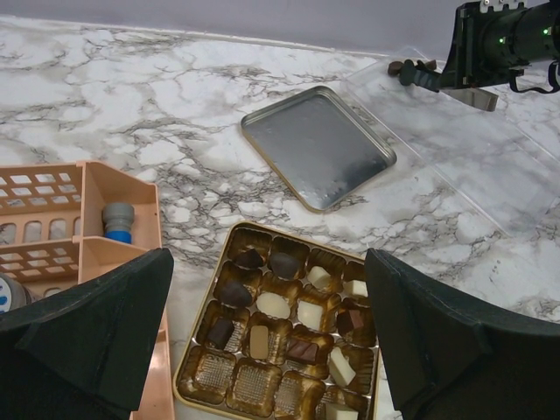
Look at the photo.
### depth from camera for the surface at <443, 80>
about 19.6 inches

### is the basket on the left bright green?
no, it's a peachy orange.

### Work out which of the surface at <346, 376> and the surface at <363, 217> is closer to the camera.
the surface at <346, 376>

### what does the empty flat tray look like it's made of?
it looks like it's made of metal.

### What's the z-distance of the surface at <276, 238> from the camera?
about 14.7 inches

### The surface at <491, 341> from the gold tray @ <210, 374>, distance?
about 12.7 inches

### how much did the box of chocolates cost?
i can't tell the price from a photo.

